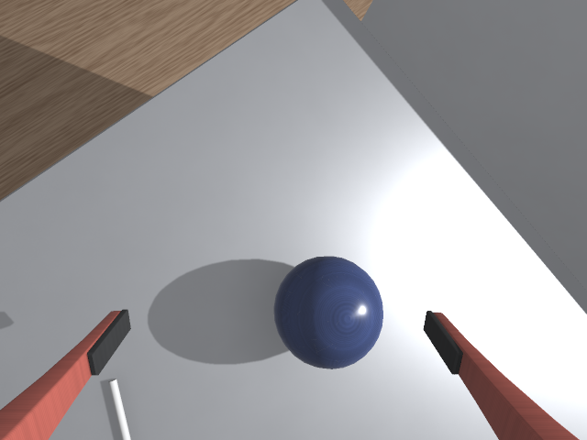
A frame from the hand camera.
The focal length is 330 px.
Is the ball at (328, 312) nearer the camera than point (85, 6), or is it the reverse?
The nearer one is the ball at (328, 312).

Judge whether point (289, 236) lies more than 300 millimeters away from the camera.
No.

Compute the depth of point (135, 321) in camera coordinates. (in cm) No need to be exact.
It's about 21 centimeters away.

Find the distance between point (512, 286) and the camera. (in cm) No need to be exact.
Estimated at 27 centimeters.

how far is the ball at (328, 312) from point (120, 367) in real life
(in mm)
My estimate is 139 millimeters.

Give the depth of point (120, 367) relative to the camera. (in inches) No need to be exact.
Looks like 8 inches.

